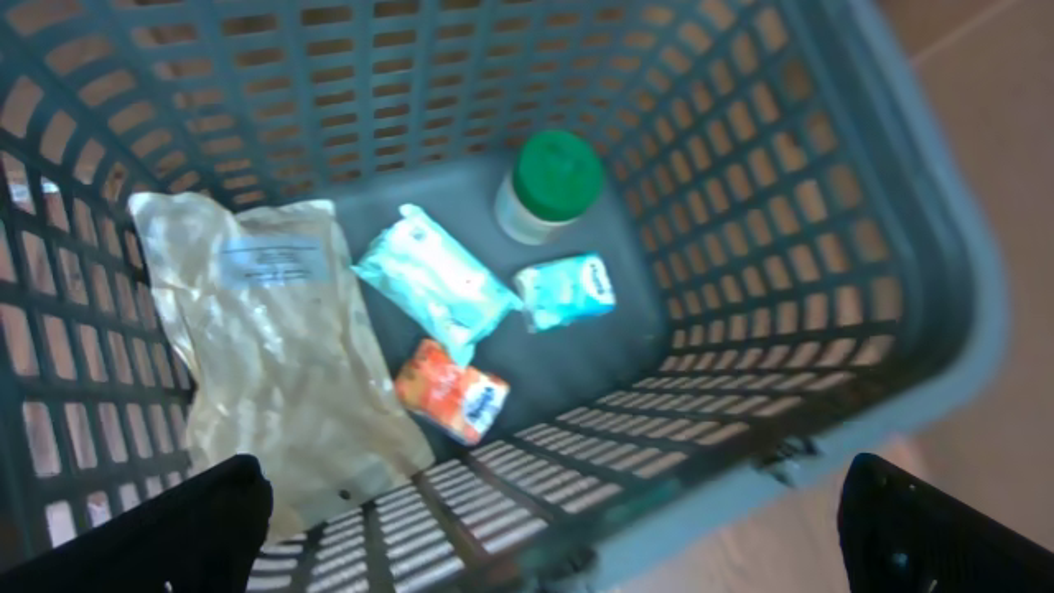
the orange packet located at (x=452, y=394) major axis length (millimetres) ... 78
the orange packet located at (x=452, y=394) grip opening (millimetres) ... 44
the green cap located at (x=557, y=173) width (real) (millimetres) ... 71
